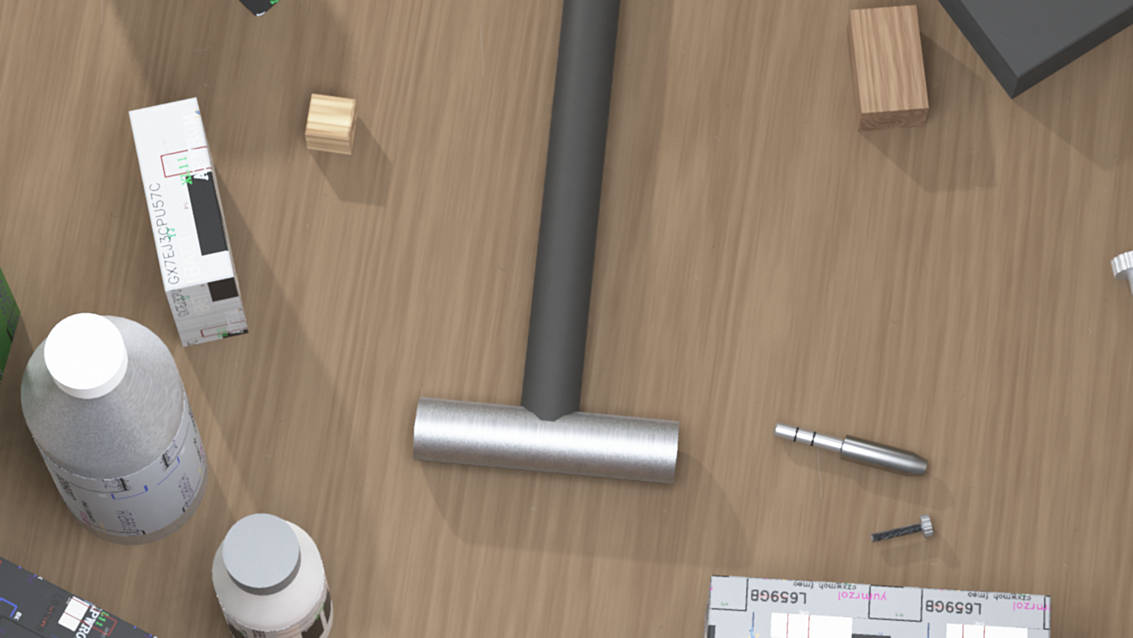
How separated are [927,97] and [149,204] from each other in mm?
339

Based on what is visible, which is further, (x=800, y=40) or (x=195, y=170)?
(x=800, y=40)

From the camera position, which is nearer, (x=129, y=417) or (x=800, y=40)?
(x=129, y=417)

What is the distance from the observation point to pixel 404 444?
158.2 cm

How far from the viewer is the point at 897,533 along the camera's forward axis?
5.128ft

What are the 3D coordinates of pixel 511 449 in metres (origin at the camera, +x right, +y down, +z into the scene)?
(-0.023, 0.055, 1.556)

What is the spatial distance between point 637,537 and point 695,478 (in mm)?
36

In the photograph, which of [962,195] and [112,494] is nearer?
[112,494]

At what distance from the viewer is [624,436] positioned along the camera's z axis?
1.555m

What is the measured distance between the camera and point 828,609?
1482 mm

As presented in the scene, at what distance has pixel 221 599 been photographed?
4.869ft

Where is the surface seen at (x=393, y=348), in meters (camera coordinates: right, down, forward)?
(-0.074, 0.013, 1.595)

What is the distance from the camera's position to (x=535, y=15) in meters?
1.643

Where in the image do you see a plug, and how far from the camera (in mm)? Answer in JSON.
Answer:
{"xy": [859, 450], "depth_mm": 1570}

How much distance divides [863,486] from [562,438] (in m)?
0.131

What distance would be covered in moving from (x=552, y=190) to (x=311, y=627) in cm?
22.0

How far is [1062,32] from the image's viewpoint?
161.1cm

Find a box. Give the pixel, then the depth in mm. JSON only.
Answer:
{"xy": [188, 222], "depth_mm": 1532}

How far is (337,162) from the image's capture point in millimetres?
1622
